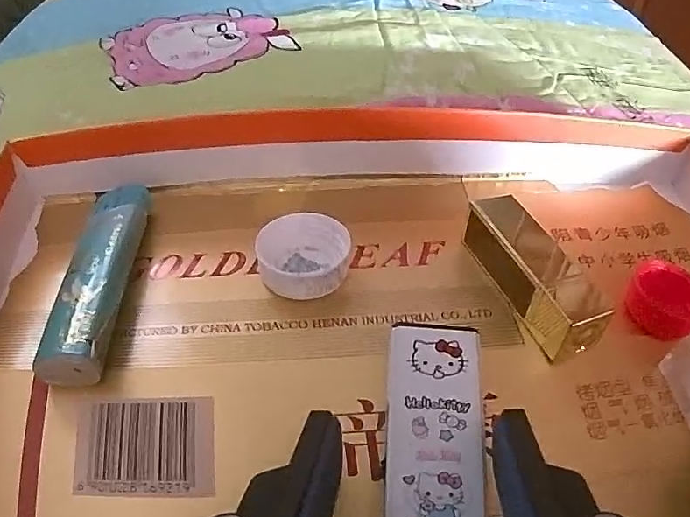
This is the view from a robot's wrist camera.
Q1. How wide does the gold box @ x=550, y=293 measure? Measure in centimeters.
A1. ~2.4 centimeters

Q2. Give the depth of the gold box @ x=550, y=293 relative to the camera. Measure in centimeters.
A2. ~15.6 centimeters

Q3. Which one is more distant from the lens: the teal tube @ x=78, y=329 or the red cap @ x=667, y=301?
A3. the red cap

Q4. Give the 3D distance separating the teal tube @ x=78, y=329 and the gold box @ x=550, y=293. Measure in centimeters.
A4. ~13.9 centimeters

